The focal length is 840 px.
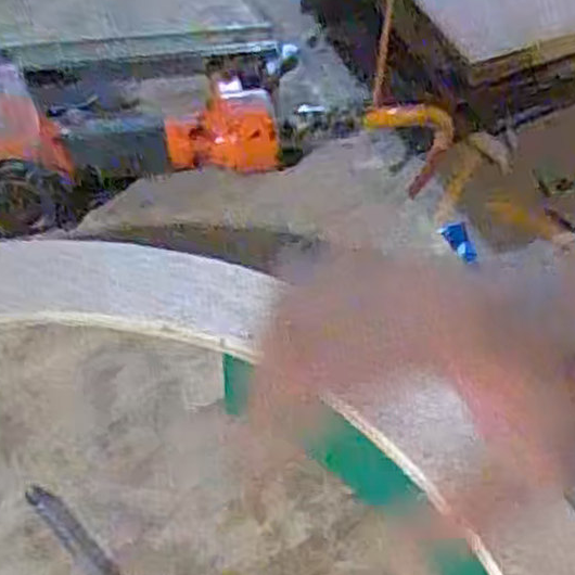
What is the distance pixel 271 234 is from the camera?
1.755 feet

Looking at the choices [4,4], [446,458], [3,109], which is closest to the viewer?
[446,458]

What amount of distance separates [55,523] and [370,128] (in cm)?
33.3

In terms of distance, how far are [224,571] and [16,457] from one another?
0.401ft

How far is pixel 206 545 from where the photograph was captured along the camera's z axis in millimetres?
403

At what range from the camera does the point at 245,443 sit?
0.437 meters

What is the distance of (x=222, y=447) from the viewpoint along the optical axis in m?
0.437

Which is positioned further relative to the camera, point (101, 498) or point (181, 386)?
point (181, 386)

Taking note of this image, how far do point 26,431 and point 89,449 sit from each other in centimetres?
3.5

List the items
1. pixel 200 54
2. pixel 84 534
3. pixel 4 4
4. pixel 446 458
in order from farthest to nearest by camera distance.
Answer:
pixel 4 4 → pixel 200 54 → pixel 84 534 → pixel 446 458

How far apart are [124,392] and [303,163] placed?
0.207 meters

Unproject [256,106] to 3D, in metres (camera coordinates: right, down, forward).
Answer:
(-0.020, -0.115, 0.544)

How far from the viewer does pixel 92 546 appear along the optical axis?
15.66 inches

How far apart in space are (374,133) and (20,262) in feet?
0.886

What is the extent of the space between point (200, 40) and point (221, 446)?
0.994 ft

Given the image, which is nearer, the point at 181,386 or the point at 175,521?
the point at 175,521

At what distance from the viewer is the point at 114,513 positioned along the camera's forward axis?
41.0 cm

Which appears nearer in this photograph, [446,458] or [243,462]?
[446,458]

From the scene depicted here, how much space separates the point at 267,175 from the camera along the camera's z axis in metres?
0.551

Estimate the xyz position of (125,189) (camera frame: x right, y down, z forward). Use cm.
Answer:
(-10.2, -6.2, 53.5)

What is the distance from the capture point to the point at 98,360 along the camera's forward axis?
1.518ft

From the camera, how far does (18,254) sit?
42.2cm

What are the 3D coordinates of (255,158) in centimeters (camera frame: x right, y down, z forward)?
(-2.0, -8.1, 53.8)
